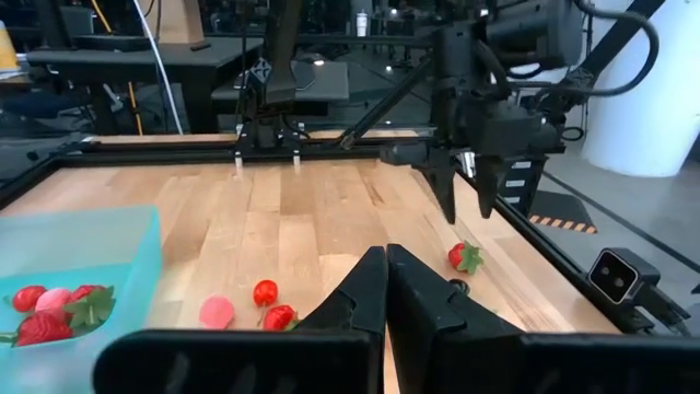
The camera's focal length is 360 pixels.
- estimated depth of point x=640, y=250: 1.922 metres
- camera range to point x=580, y=251: 1.876 metres
- point x=94, y=195 depth (from camera): 0.540 metres
- point x=534, y=287 depth estimate: 0.393 metres
- camera-to-point x=61, y=293 distance: 0.318 metres
